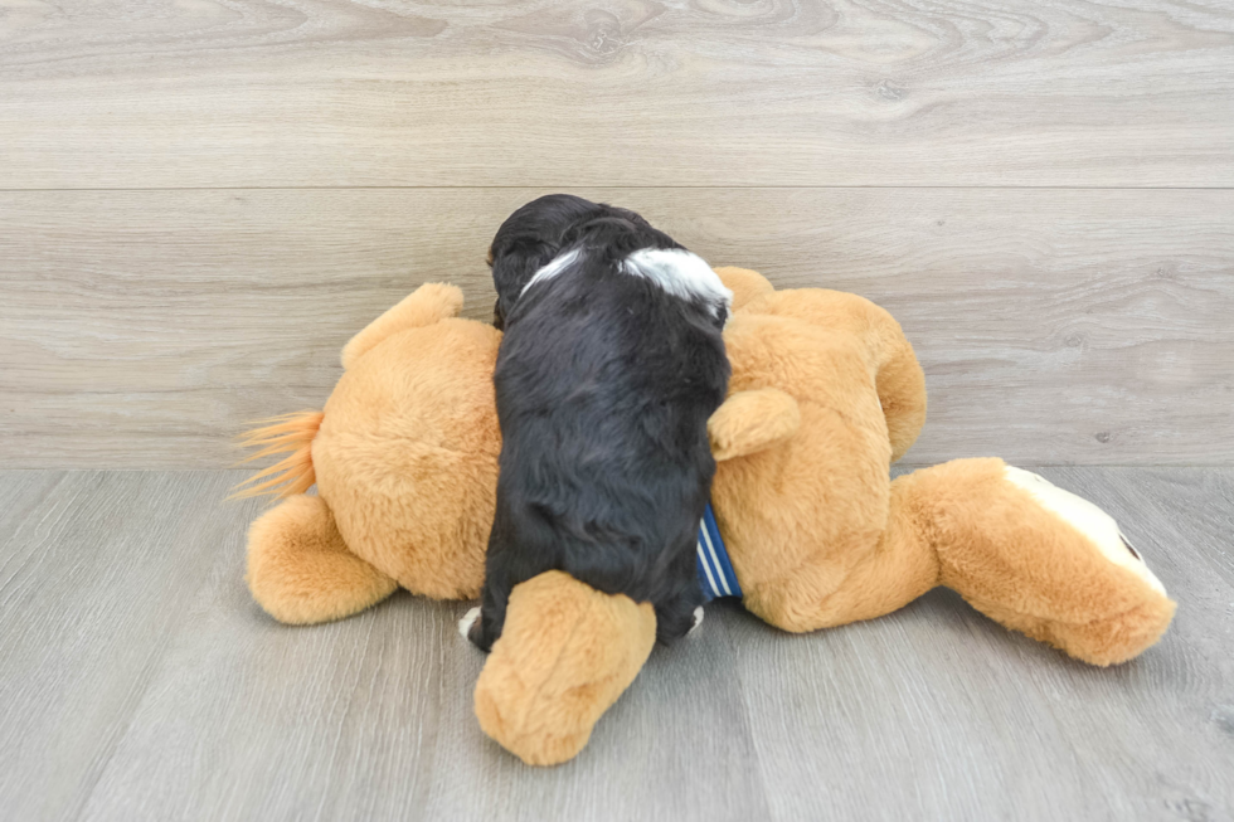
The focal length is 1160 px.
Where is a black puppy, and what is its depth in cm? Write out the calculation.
Pixel: (601, 407)
Endpoints: (601, 588), (605, 207)
Size in the image = sqrt((605 - 601)^2 + (588 - 207)^2) = 381 px
Actual size ≈ 21.4 cm
Distance = focal length * actual size / size in the image = 1160 * 21.4 / 381 = 65.2 cm
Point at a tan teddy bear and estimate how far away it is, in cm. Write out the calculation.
Pixel: (757, 539)
Endpoints: (253, 489), (1116, 526)
Size in the image = sqrt((1116 - 253)^2 + (526 - 489)^2) = 864 px
Actual size ≈ 52.8 cm
Distance = focal length * actual size / size in the image = 1160 * 52.8 / 864 = 70.9 cm
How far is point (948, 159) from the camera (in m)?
0.840
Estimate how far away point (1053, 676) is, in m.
0.698
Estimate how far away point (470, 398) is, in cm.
71.0
